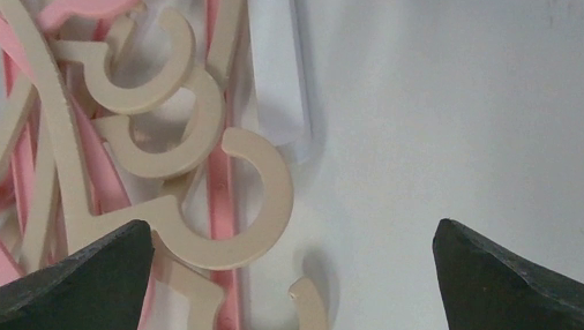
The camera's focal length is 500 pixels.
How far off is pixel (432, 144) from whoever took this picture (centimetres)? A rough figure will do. 29 cm
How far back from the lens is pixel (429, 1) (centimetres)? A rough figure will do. 32 cm
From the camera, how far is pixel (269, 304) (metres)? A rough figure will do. 0.29 m
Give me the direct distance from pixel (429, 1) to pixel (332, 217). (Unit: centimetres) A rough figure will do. 15 cm
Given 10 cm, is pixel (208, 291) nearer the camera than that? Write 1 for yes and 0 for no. 0
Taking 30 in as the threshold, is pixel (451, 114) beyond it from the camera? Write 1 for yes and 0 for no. 0
